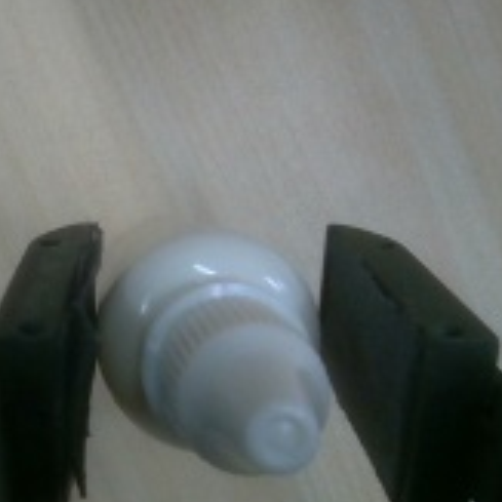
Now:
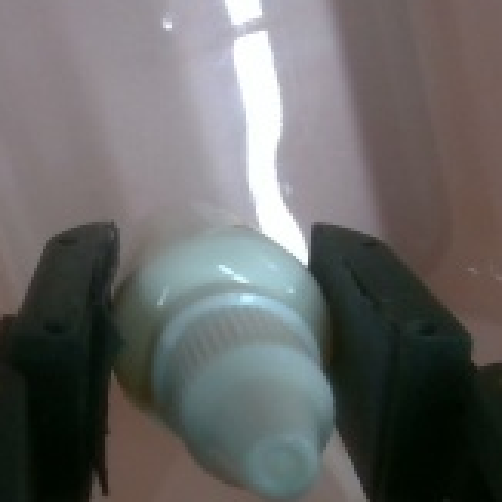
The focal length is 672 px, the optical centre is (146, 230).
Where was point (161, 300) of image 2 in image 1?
moved
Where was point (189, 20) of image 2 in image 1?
out of view
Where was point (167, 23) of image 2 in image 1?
out of view
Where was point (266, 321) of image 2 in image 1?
moved
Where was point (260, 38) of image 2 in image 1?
out of view
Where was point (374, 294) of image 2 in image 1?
on the gripper
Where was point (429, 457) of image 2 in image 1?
on the gripper
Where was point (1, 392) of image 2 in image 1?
on the gripper
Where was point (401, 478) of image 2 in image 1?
on the gripper
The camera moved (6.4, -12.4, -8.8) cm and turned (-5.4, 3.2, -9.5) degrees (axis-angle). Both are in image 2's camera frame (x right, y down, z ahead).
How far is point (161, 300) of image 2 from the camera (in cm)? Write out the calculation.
Match in image 1: it moved, so can't triangulate
Estimated depth ~ 8.4 cm
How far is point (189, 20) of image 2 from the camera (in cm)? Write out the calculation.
Match in image 1: out of view, so can't triangulate
Estimated depth ~ 20.2 cm
